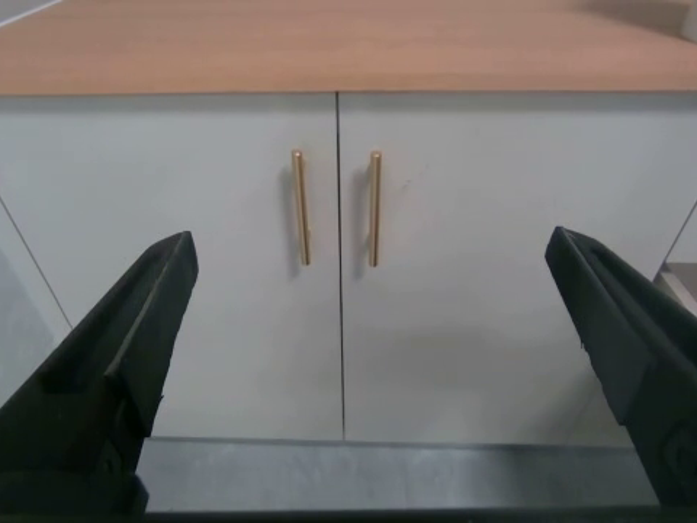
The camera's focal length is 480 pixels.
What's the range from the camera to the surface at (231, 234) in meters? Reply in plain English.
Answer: The estimated depth of the surface at (231, 234) from the camera is 0.586 m.
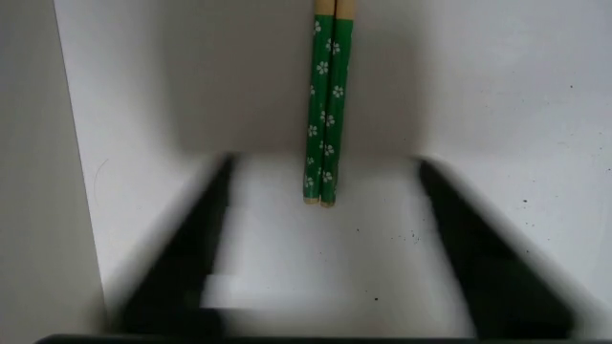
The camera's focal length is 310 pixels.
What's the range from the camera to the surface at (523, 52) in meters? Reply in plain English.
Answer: The estimated depth of the surface at (523, 52) from the camera is 0.116 m.
